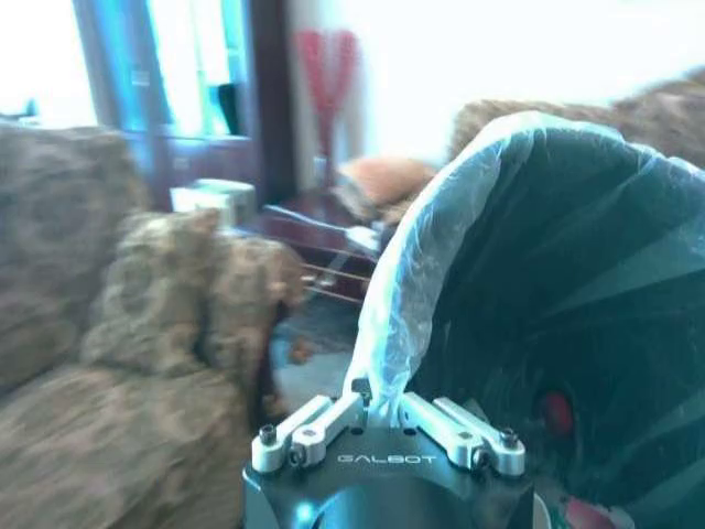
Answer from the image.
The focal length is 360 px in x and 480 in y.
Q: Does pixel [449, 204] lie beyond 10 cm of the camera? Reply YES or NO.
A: YES
